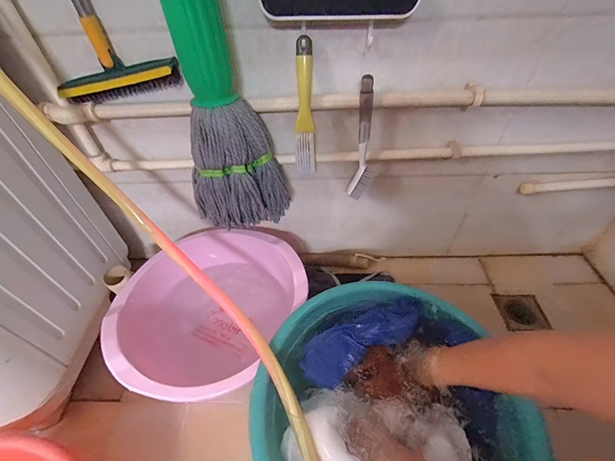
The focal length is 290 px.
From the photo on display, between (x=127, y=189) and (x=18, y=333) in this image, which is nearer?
(x=18, y=333)

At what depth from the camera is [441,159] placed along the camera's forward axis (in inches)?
24.74

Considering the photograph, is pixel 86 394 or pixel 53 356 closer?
pixel 53 356

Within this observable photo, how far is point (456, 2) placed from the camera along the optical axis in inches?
17.36

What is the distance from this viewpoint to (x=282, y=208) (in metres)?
0.640

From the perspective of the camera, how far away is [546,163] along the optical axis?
0.655 m

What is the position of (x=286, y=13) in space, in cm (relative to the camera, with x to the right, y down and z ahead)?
(-3.0, -31.0, 41.9)

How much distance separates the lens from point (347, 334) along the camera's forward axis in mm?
526

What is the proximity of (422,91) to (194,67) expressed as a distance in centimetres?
38.7

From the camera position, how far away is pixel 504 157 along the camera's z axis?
0.631m

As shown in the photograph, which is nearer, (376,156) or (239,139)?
(239,139)

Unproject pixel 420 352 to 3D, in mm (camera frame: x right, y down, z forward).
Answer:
(190, 206, 494)

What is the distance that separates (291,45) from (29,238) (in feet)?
1.785

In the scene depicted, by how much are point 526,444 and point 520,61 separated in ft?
2.046

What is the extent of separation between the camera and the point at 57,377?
1.777 feet

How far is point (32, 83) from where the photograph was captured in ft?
1.763

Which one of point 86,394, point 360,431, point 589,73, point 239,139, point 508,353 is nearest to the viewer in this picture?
point 508,353

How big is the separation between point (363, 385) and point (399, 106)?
494mm

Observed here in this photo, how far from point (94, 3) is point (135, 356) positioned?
0.650 meters

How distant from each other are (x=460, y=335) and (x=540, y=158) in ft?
1.433

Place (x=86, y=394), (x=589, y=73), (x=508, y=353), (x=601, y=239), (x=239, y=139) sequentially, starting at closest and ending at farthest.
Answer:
(x=508, y=353), (x=239, y=139), (x=589, y=73), (x=86, y=394), (x=601, y=239)

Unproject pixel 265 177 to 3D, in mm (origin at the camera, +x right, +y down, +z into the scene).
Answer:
(-81, -103, 569)

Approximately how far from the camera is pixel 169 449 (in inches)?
22.50
